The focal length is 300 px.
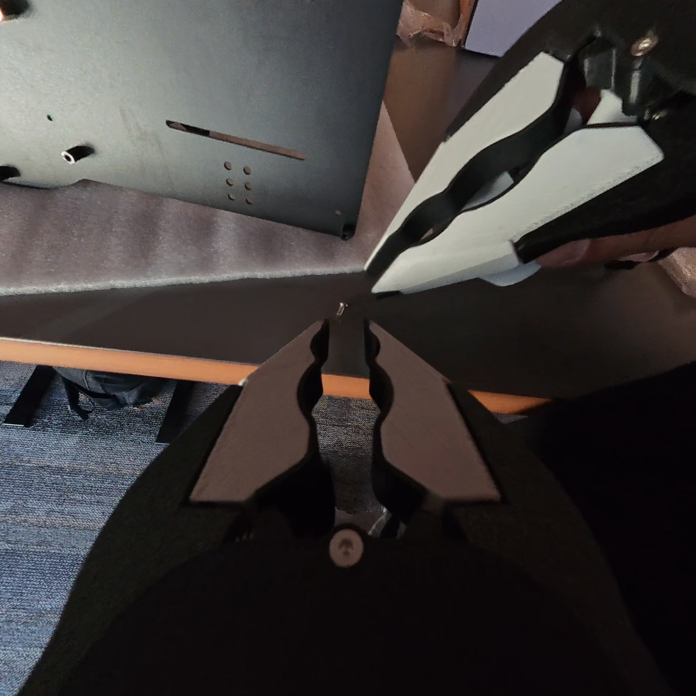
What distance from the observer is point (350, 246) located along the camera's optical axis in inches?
7.11

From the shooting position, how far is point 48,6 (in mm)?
123

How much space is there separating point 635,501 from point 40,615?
1.50 metres

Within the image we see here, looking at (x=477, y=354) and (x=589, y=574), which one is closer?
(x=589, y=574)

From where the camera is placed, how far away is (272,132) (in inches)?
5.79

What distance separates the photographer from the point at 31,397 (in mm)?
1189

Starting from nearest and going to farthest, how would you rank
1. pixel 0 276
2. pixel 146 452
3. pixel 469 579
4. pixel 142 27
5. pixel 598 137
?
1. pixel 469 579
2. pixel 598 137
3. pixel 142 27
4. pixel 0 276
5. pixel 146 452

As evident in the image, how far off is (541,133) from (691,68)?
3.6 cm

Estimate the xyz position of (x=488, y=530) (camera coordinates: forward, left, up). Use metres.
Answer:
(0.057, -0.027, -0.035)

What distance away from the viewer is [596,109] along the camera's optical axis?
11.2 centimetres

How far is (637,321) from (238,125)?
244mm

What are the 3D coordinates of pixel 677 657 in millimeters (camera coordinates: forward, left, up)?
(90, -101, -95)

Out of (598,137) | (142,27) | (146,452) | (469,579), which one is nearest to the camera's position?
(469,579)

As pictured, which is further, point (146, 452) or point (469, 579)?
point (146, 452)

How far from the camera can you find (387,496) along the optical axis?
7.4 centimetres

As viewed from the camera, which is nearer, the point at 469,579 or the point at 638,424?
the point at 469,579

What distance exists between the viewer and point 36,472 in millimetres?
1082

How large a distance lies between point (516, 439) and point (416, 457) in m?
0.03

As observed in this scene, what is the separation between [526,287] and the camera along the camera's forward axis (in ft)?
0.60

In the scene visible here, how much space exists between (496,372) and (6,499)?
1.61m

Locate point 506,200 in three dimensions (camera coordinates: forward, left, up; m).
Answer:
(0.107, -0.056, 0.052)

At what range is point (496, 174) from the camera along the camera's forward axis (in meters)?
0.13

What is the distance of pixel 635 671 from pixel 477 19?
1.527 feet
